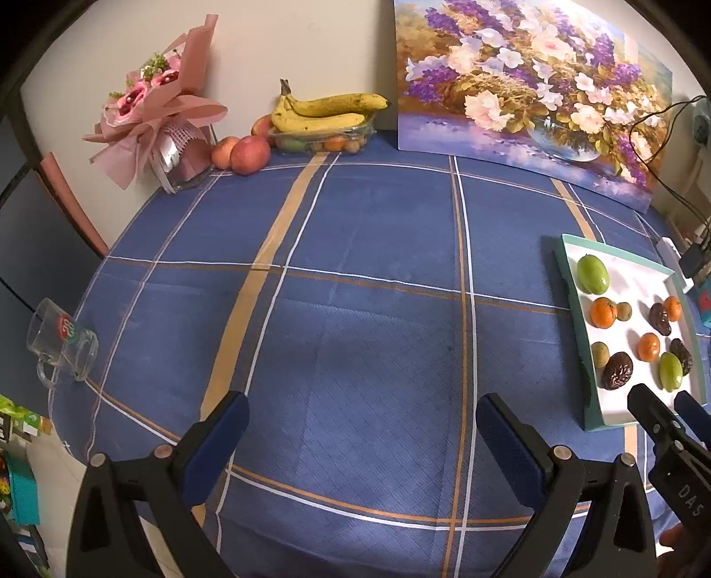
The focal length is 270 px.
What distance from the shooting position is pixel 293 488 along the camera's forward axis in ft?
0.74

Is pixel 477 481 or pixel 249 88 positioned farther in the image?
pixel 249 88

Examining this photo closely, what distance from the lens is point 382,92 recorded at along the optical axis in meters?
0.39

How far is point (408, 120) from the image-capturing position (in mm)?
370

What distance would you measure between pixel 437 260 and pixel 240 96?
52.7 centimetres

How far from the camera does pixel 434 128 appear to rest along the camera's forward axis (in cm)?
37.2

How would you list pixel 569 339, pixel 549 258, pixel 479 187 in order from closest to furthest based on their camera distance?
1. pixel 569 339
2. pixel 549 258
3. pixel 479 187

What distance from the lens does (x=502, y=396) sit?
237 mm

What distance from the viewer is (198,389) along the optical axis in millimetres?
289

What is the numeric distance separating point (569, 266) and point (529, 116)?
272 mm

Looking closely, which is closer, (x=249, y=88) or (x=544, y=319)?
(x=544, y=319)

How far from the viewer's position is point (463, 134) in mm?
365

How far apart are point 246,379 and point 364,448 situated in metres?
0.15

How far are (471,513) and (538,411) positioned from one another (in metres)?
0.12

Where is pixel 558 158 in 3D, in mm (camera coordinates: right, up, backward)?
(360, 276, -337)

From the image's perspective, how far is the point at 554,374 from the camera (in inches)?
9.19

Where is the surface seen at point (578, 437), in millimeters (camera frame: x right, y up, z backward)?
(231, -132, -196)
